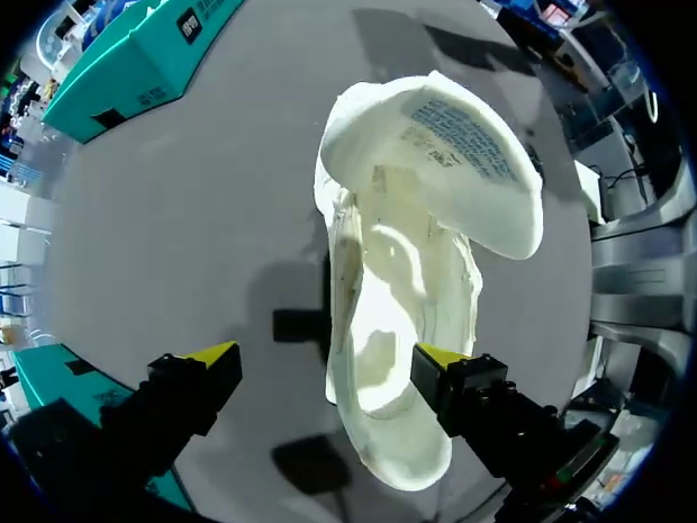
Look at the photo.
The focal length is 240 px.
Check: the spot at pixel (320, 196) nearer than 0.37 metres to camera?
yes
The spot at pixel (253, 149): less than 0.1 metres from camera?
no
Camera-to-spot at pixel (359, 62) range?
about 0.220 metres
